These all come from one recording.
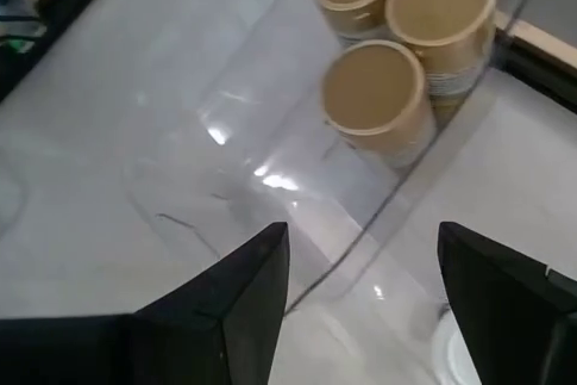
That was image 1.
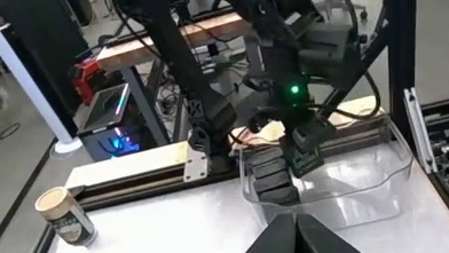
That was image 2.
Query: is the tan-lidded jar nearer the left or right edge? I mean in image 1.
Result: Right.
